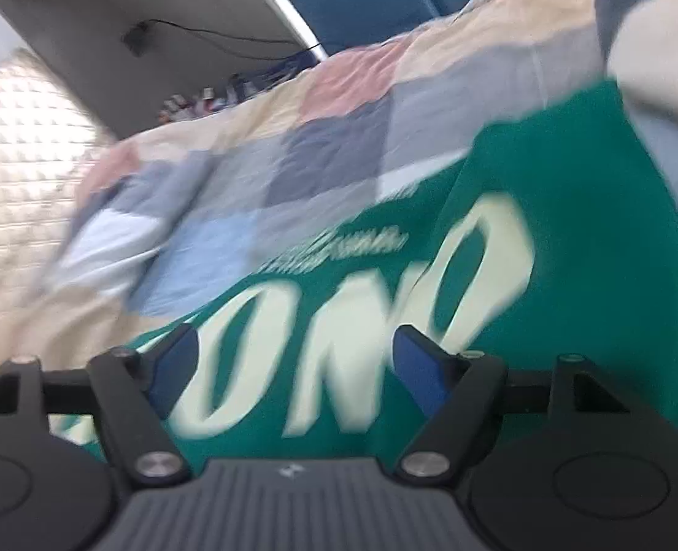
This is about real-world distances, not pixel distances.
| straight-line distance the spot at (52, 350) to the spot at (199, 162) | 37.4cm |
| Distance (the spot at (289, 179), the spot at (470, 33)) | 29.4cm |
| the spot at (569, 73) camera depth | 33.5cm |
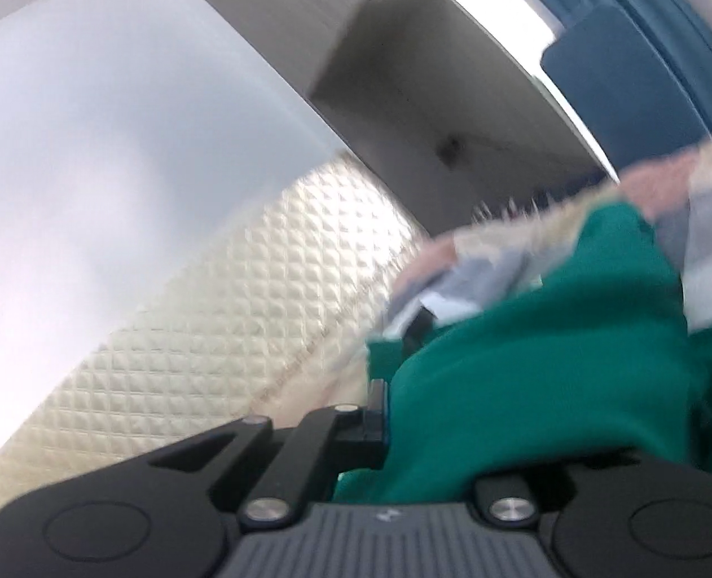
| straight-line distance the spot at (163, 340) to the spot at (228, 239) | 33.3cm |
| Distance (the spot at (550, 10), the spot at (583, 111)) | 100.7cm |
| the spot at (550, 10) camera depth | 162.5cm |
